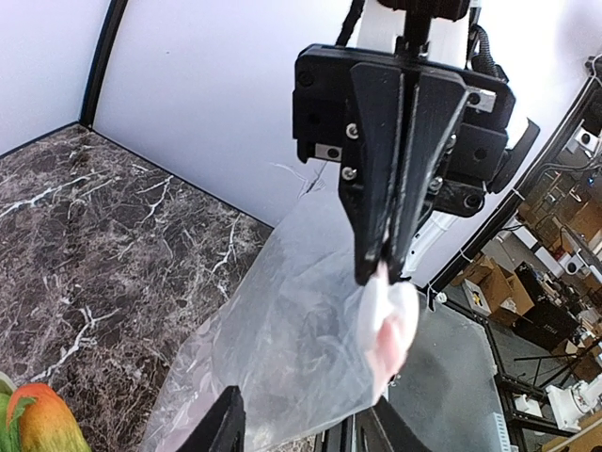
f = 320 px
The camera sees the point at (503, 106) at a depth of 0.114 m.
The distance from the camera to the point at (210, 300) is 0.473 m.
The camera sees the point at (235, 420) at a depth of 0.077 m.
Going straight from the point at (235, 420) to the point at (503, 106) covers 0.156 m.
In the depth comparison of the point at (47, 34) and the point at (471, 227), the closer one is the point at (47, 34).
